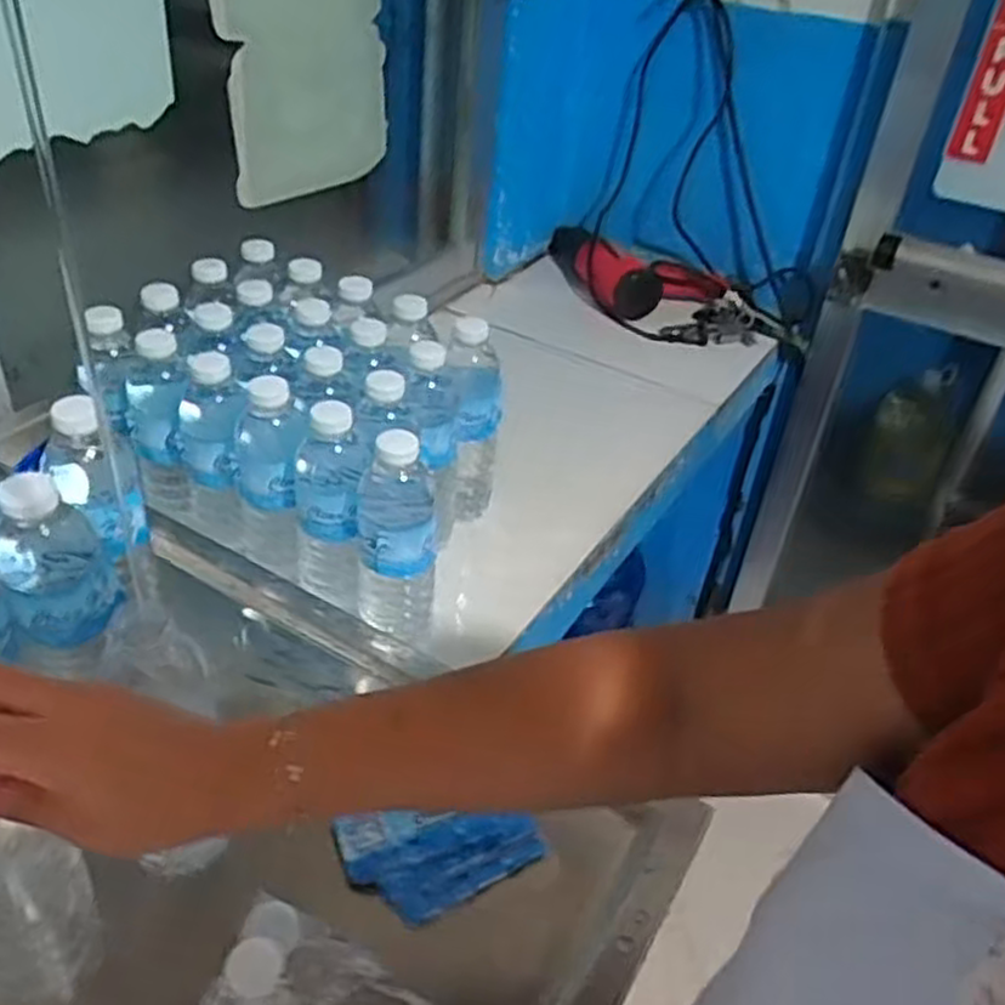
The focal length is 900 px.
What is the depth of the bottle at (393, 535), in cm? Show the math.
Edges: (399, 428), (398, 638)
True size: about 16.0 cm
Apparent size = sqrt((399 - 398)^2 + (638 - 428)^2) = 210 px
Depth = focal length * true size / apparent size = 900 * 16.0 / 210 = 68.6 cm
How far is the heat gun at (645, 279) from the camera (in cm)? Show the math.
Edges: (552, 232), (723, 294)
True size: about 26.9 cm
Apparent size = sqrt((723 - 552)^2 + (294 - 232)^2) = 182 px
Depth = focal length * true size / apparent size = 900 * 26.9 / 182 = 133.0 cm
